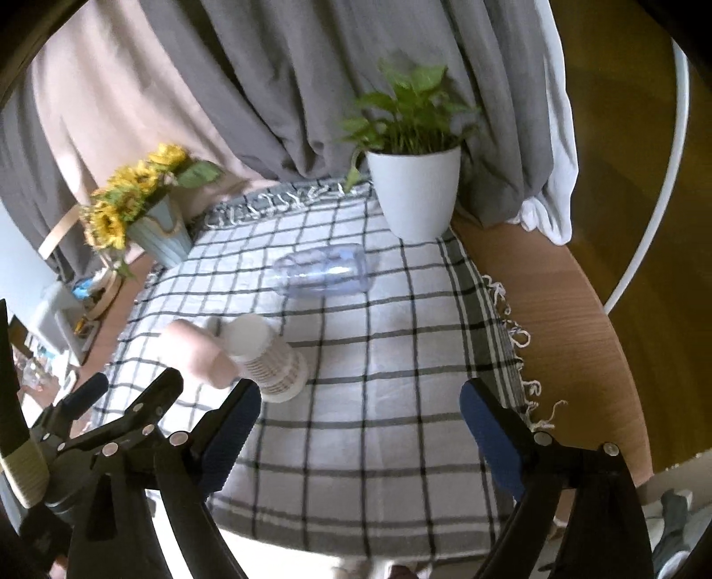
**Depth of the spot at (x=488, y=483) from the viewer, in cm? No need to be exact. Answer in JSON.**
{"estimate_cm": 20}

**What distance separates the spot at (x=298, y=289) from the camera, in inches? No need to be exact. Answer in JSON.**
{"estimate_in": 15}

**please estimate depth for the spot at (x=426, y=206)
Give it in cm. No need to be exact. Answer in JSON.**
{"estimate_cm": 37}

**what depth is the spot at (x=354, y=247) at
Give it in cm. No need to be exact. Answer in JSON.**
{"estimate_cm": 37}

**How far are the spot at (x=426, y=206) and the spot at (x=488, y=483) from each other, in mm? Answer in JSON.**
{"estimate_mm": 352}

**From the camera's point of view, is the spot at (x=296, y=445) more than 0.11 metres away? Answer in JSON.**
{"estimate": true}

